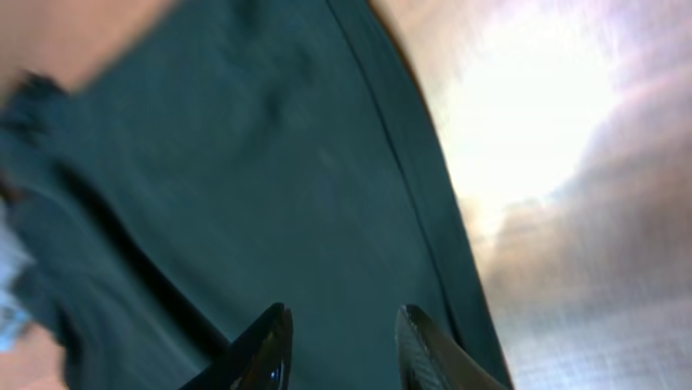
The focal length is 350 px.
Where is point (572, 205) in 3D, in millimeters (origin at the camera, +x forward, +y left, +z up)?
(134, -88, -5)

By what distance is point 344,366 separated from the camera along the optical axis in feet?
0.668

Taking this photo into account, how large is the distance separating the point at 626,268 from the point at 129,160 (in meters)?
0.359

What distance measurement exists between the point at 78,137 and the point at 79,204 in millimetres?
71

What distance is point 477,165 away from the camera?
0.152 m

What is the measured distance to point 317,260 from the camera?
0.679ft

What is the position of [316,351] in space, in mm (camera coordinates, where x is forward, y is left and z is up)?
(215, 16, -97)

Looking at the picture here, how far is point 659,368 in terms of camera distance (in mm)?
124

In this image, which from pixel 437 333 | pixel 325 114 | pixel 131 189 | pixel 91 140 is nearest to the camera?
pixel 437 333

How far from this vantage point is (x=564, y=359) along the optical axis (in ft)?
0.461

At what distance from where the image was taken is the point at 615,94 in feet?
0.404

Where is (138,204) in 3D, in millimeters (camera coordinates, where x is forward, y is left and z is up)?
(314, 184, -10)

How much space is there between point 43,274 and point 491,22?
0.552 metres

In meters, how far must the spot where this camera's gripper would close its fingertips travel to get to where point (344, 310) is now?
0.109

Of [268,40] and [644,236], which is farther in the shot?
[268,40]

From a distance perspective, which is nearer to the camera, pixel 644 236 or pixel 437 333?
pixel 437 333

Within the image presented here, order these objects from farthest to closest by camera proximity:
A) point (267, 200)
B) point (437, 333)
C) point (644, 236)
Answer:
point (267, 200) → point (644, 236) → point (437, 333)

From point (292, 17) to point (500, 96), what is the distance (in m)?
0.125

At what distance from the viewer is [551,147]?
0.445 ft

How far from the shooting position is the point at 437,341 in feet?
0.227

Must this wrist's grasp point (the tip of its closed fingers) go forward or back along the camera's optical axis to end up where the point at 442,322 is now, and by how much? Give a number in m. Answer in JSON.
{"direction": "forward", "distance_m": 0.072}

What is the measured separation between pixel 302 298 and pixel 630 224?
0.167 meters

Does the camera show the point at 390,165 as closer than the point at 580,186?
No

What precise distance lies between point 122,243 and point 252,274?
0.178 metres

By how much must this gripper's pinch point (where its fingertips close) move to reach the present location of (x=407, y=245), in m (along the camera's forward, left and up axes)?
(0.079, -0.032, 0.009)

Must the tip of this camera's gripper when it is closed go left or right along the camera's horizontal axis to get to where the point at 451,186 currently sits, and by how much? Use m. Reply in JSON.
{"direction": "right", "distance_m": 0.049}

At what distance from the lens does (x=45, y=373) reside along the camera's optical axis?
52.6 cm
